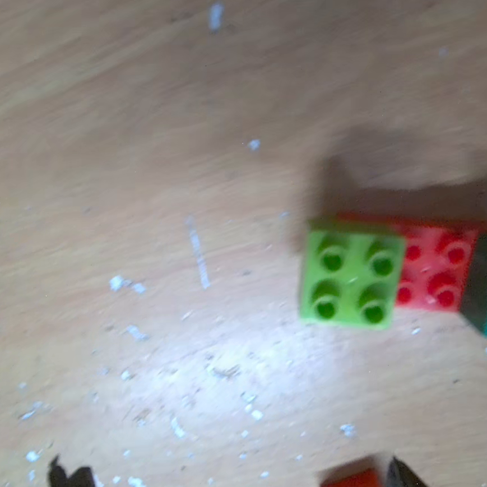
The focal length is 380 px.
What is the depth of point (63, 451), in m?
0.209
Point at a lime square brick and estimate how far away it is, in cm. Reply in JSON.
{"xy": [353, 253], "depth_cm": 12.4}
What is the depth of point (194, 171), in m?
0.158
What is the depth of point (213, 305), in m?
0.175
